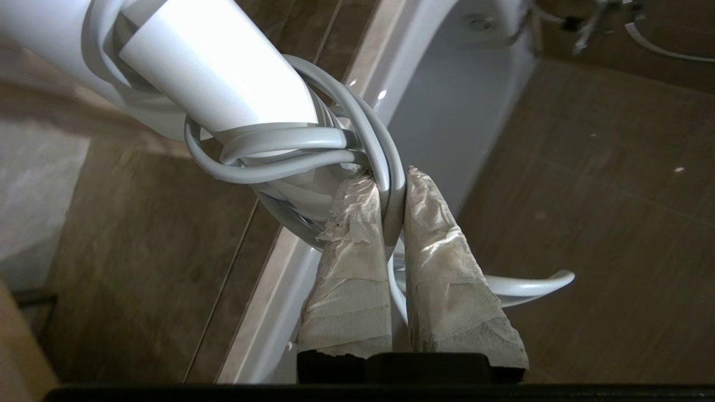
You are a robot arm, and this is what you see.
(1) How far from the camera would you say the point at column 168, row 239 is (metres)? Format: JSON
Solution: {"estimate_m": 0.639}
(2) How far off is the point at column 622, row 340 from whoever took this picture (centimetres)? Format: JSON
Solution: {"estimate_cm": 96.1}
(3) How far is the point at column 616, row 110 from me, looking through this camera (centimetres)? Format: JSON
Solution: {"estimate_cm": 97.9}
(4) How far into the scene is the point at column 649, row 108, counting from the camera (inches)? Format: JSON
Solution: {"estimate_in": 37.2}
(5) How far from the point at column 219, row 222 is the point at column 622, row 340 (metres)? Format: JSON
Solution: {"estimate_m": 1.070}
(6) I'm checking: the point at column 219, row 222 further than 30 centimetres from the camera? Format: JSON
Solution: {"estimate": true}
